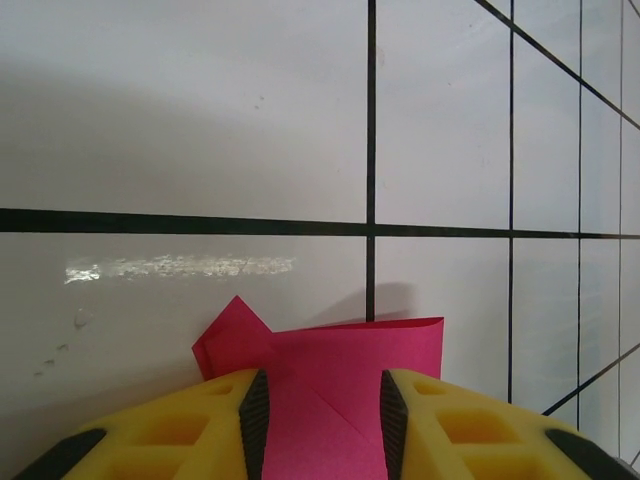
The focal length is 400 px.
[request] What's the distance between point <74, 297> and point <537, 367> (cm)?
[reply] Approximately 22.1 centimeters.
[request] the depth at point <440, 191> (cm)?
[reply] 15.0 centimeters.
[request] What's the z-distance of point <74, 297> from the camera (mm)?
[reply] Close to 73 millimeters.
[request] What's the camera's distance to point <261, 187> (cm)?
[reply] Approximately 9.9 centimeters.
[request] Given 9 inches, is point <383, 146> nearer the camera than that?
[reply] Yes.
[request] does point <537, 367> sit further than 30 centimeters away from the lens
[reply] No.
